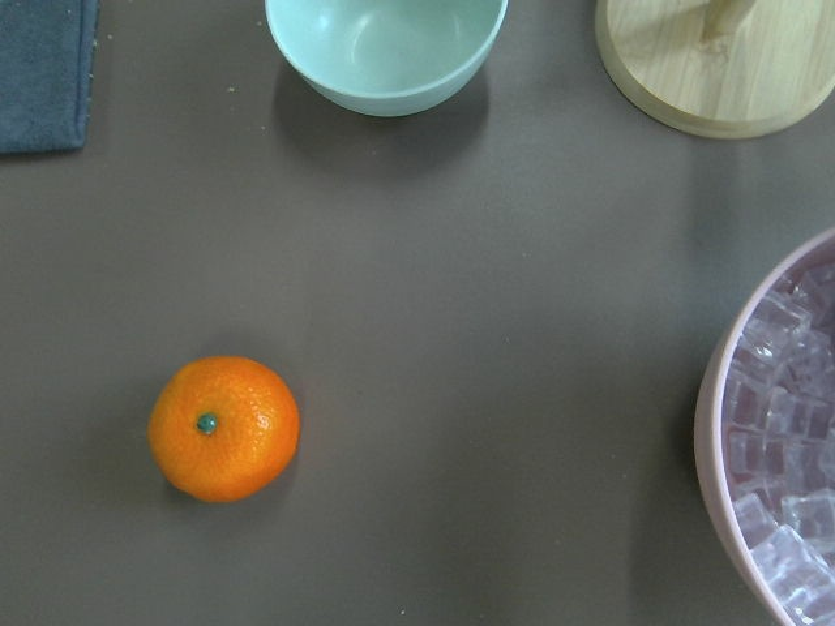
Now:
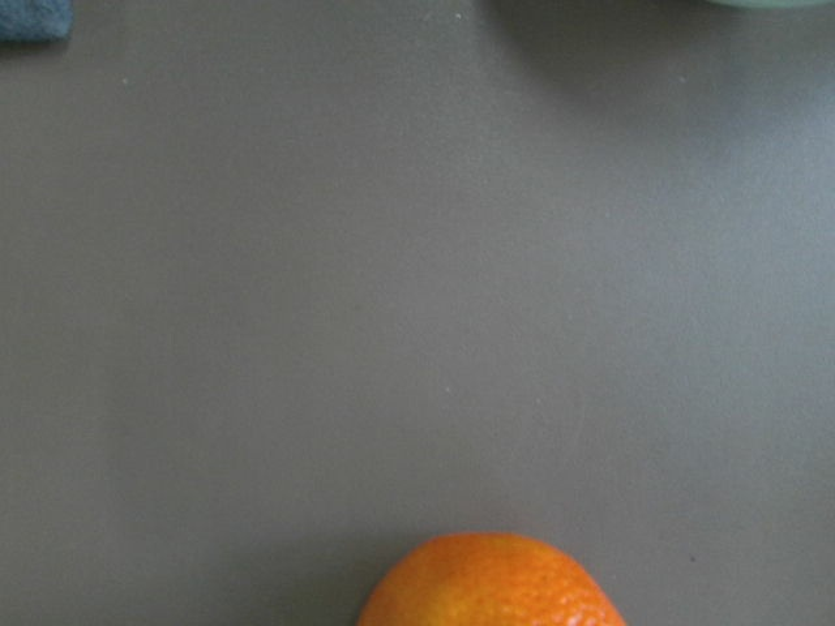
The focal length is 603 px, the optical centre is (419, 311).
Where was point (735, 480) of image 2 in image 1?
[385, 352]
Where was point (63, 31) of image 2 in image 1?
[80, 144]
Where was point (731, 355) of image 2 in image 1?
[388, 288]
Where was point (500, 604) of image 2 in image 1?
[207, 363]
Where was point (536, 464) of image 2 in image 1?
[281, 342]
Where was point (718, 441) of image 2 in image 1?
[377, 331]
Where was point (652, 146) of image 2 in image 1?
[355, 185]
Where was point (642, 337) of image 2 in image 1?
[341, 279]
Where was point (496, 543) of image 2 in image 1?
[228, 355]
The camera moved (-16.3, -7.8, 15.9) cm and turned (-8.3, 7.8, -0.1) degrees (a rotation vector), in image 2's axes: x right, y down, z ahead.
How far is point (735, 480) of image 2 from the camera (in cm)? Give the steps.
Same point in image 1: (385, 352)
Lens distortion: small
With the camera's turn undone = (385, 352) rotated by (8.3, -7.8, 0.1) degrees = (301, 264)
Shift in x = 301 − 735 = -434 px
Pixels from centre = 301 − 419 = -118 px
Depth = (focal length × move right − pixels from centre × move ahead) / shift = (603 × (-16.3) − (-118) × 15.9) / (-434) = (-9828.9 − (-1876.2)) / (-434) = -7952.7 / (-434) = 18.3 cm
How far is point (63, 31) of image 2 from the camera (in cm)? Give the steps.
Same point in image 1: (80, 144)
Lens distortion: small
With the camera's turn undone = (80, 144) rotated by (8.3, -7.8, 0.1) degrees = (-62, 23)
Shift in x = -62 − 63 = -125 px
Pixels from centre = -62 − 419 = -481 px
Depth = (focal length × move right − pixels from centre × move ahead) / shift = (603 × (-16.3) − (-481) × 15.9) / (-125) = (-9828.9 − (-7647.9)) / (-125) = -2181 / (-125) = 17.4 cm
